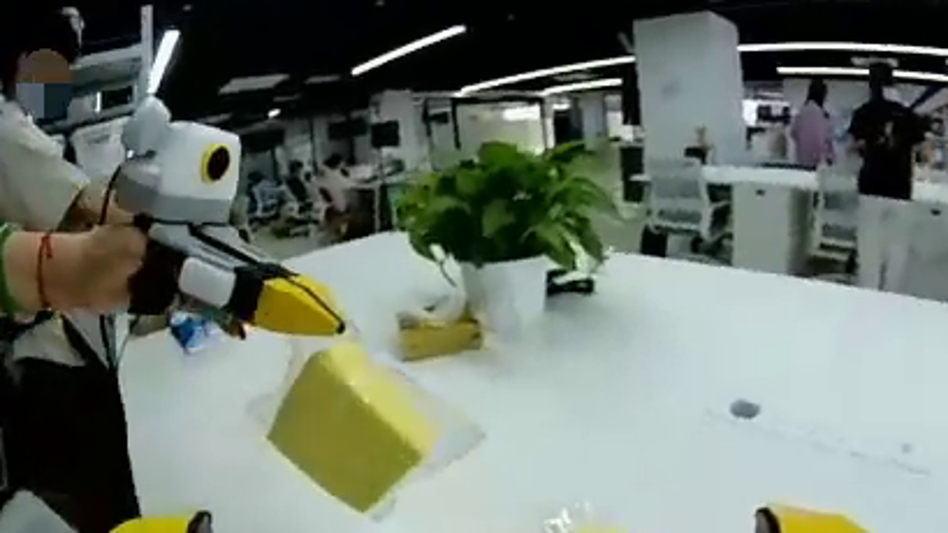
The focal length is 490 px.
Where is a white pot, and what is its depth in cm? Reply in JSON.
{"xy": [508, 293], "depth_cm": 80.9}
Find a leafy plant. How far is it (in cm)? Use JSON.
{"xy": [508, 205], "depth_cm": 75.4}
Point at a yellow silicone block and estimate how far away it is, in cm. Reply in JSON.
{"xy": [353, 427], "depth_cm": 26.5}
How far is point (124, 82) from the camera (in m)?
1.838
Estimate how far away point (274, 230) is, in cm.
546.3
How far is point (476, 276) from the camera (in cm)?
80.7
